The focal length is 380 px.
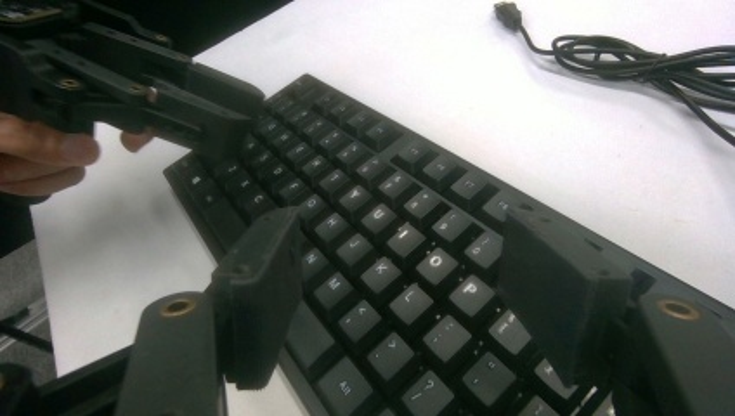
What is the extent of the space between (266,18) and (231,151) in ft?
1.05

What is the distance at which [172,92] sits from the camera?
16.6 cm

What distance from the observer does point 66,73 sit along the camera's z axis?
0.501 ft

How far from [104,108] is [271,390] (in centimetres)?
13.8

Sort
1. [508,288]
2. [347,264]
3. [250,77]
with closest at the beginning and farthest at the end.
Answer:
[508,288], [347,264], [250,77]

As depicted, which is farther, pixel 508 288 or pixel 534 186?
pixel 534 186

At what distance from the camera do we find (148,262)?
0.23 meters

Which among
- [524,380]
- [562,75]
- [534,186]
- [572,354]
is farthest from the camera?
[562,75]

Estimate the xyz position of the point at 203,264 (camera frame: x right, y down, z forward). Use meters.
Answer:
(-0.094, 0.032, 0.216)

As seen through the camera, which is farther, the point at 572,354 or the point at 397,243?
the point at 397,243

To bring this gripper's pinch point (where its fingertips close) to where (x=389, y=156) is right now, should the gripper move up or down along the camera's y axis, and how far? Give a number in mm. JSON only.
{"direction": "up", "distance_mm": 35}

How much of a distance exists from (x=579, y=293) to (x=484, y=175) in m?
0.12

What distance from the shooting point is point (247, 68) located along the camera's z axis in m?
0.36

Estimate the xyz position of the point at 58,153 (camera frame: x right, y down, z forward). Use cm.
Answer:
(-15.0, -2.7, 18.2)

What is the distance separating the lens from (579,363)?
0.07 meters

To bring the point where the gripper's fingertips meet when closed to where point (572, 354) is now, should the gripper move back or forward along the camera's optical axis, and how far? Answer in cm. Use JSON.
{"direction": "back", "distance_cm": 4.1}

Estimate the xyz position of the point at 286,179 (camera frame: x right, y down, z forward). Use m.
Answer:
(-0.046, -0.016, 0.215)

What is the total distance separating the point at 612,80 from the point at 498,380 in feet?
0.68

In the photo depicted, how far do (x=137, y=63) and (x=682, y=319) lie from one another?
0.24 m

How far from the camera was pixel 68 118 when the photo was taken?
0.15 meters

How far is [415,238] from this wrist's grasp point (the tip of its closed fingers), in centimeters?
5.6

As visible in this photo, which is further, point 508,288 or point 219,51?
point 219,51

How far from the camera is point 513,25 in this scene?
291 mm

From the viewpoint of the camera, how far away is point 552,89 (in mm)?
242

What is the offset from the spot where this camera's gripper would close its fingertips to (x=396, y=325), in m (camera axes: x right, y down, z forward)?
(0.003, 0.040, 0.036)

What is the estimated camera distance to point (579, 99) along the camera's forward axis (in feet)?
0.75

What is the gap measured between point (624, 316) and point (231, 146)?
0.17m
